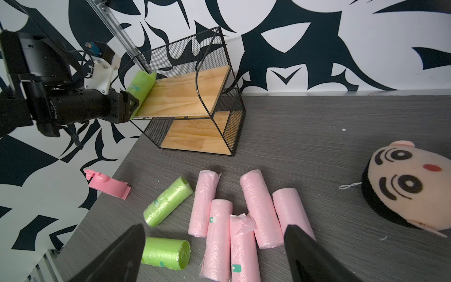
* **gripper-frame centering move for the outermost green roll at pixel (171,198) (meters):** left 0.120, then down 0.215
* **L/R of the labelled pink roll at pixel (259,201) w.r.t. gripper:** right
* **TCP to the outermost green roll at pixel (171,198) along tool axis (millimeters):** 242
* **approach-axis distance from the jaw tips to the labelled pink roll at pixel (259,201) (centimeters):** 17.5
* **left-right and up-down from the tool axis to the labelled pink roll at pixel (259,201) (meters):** right 0.083, then down 0.155
